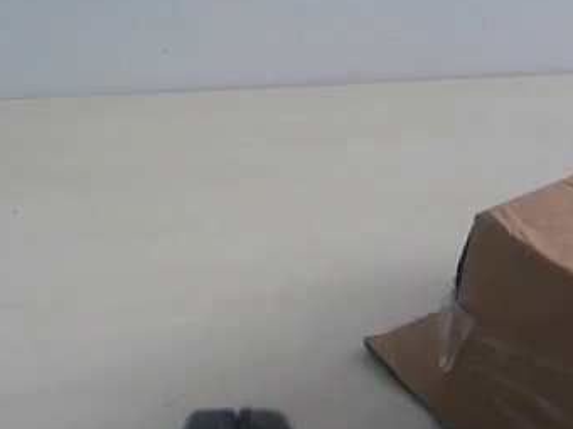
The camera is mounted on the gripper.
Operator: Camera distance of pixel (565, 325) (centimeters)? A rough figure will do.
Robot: About 29 cm.
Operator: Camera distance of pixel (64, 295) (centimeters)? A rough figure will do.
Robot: About 44 cm.
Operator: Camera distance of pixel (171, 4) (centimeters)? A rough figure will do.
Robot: About 64 cm.
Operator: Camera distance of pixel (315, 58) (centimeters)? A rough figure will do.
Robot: About 68 cm.
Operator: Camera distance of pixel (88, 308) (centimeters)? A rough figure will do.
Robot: About 43 cm.
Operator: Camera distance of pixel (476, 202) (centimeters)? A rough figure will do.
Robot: About 53 cm.
